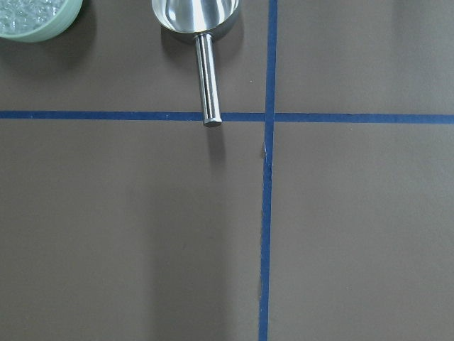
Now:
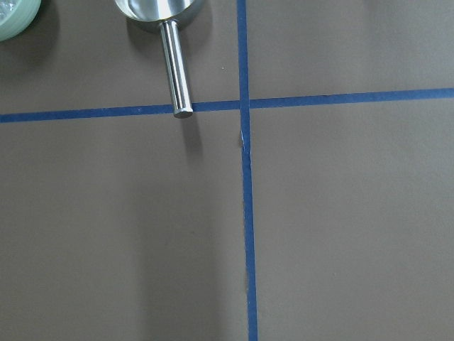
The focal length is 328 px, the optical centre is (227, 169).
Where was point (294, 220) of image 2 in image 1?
[311, 233]
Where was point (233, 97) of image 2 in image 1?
[259, 110]
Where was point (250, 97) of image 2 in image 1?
[275, 111]
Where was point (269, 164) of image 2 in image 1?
[290, 176]
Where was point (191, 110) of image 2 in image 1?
[220, 120]
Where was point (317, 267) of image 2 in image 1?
[330, 280]
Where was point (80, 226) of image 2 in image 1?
[102, 223]
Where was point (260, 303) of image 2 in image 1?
[272, 311]
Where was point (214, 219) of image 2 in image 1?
[232, 226]
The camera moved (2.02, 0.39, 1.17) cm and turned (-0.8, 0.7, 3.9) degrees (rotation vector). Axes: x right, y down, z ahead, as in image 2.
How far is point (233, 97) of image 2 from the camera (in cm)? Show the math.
Same point in image 1: (259, 110)
Lens distortion: small
With the camera's turn undone = (259, 110) rotated by (0.8, -0.7, -3.9) degrees = (251, 103)
Parallax in x = 251 - 233 = 18 px
Pixels from centre = 251 - 227 = 24 px
Depth = (focal length * move right - pixels from centre * move ahead) / parallax = (328 * 2.02 - 24 * 1.17) / 18 = (662.56 - 28.08) / 18 = 634.48 / 18 = 35.2 cm
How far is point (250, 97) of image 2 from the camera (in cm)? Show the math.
Same point in image 1: (275, 111)
Lens distortion: small
With the camera's turn undone = (275, 111) rotated by (0.8, -0.7, -3.9) degrees = (267, 103)
Parallax in x = 267 - 250 = 17 px
Pixels from centre = 267 - 227 = 40 px
Depth = (focal length * move right - pixels from centre * move ahead) / parallax = (328 * 2.02 - 40 * 1.17) / 17 = (662.56 - 46.8) / 17 = 615.76 / 17 = 36.2 cm
